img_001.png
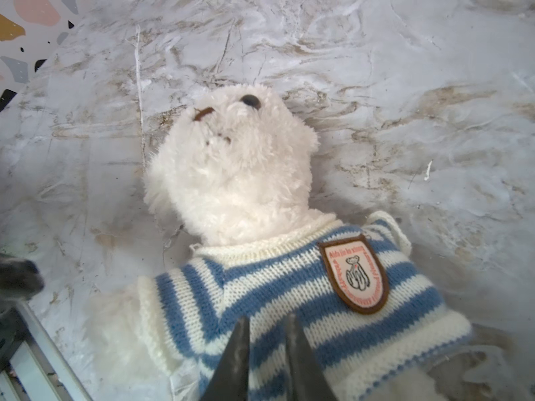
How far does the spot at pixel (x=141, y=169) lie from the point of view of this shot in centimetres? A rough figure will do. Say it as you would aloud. Twenty-seven centimetres.
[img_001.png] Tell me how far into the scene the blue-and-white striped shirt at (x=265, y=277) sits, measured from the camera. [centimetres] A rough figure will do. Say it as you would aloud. Eleven centimetres.
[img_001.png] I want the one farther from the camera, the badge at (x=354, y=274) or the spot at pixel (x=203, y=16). The spot at pixel (x=203, y=16).
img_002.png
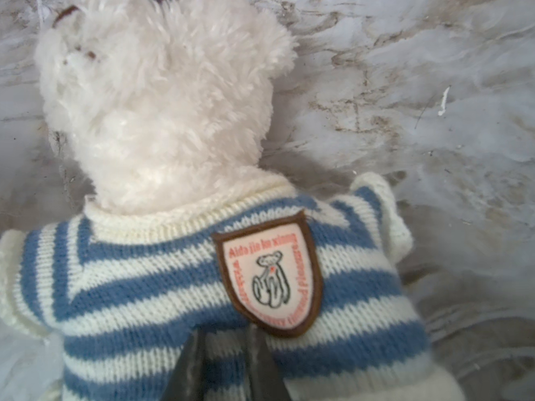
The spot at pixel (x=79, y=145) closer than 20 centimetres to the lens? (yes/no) Yes.
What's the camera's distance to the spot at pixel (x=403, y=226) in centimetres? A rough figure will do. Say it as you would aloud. Thirteen centimetres.
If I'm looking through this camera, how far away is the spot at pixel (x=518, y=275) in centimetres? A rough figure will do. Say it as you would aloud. Fifteen centimetres.
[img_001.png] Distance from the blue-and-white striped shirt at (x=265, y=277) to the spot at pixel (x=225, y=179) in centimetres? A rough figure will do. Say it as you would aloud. Six centimetres.
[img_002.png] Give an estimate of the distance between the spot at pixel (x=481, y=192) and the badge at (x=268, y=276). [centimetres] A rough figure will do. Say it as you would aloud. Thirteen centimetres.
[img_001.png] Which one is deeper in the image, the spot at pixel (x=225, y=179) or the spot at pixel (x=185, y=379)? The spot at pixel (x=185, y=379).
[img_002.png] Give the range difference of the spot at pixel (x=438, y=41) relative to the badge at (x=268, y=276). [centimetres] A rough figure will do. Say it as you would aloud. Nine centimetres.
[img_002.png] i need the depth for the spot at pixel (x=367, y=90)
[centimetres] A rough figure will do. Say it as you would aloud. Eighteen centimetres.
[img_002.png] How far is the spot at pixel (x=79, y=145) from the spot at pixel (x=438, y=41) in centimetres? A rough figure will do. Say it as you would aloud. Twenty-two centimetres.
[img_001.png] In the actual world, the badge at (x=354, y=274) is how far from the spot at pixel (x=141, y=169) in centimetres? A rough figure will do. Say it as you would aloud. Twenty-six centimetres.
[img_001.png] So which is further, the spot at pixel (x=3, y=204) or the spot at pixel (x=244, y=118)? The spot at pixel (x=3, y=204).
